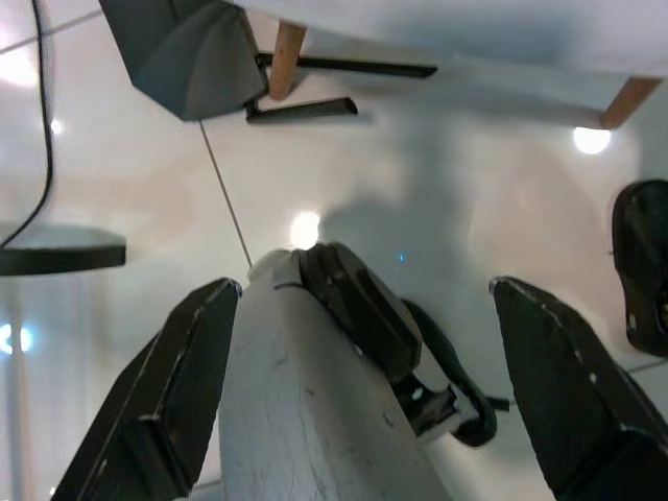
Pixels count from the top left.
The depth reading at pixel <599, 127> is 51.1 cm.
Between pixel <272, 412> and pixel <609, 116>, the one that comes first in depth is pixel <272, 412>.
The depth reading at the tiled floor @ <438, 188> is 53.0 cm.
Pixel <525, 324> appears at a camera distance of 9.6 cm.
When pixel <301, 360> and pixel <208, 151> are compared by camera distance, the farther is pixel <208, 151>.
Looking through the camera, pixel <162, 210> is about 55.2 cm away.
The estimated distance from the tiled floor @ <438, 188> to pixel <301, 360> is 41.8 cm.
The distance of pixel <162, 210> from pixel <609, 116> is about 55.8 cm.
